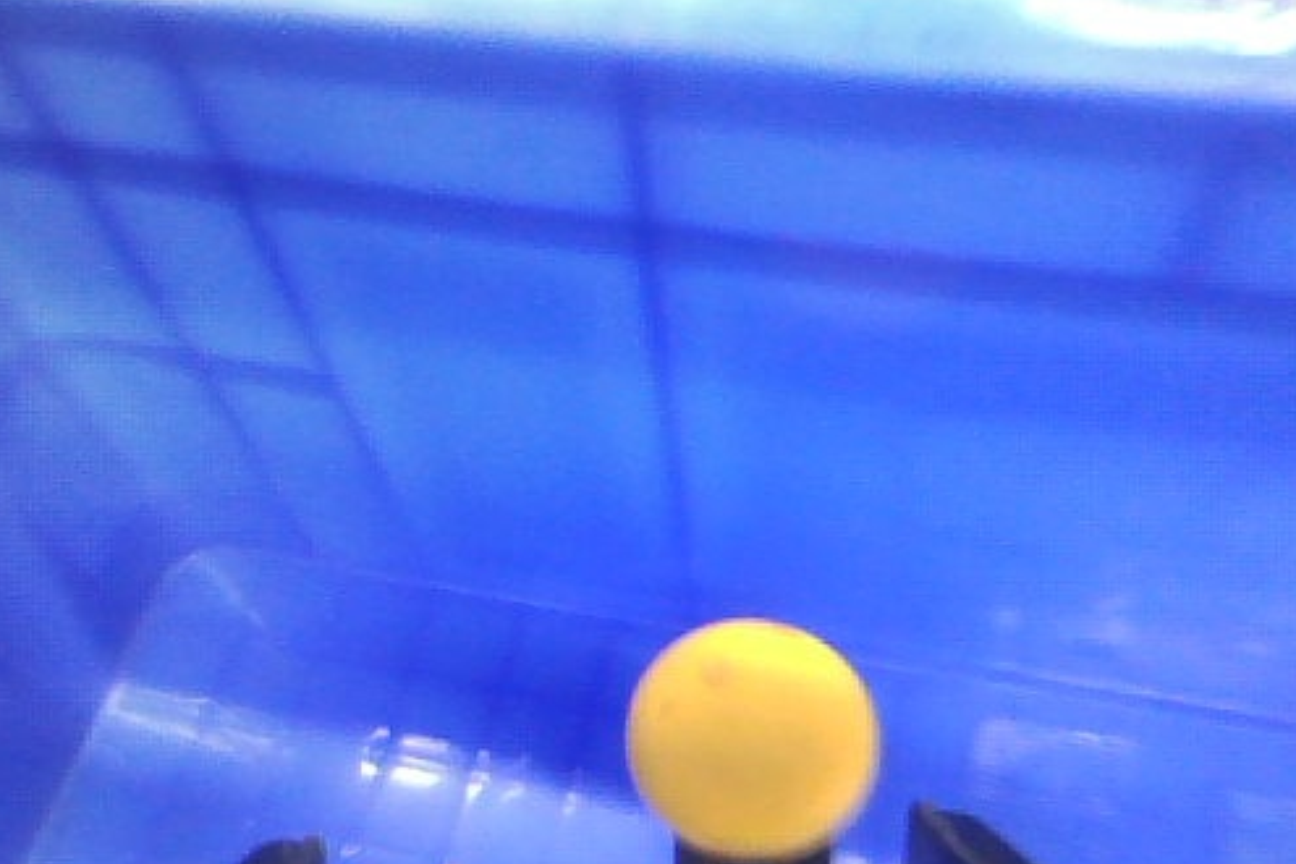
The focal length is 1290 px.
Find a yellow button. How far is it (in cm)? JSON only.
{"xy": [750, 729], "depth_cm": 20.0}
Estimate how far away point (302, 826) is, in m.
0.281
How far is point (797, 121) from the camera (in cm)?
15.7
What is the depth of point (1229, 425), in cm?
18.6
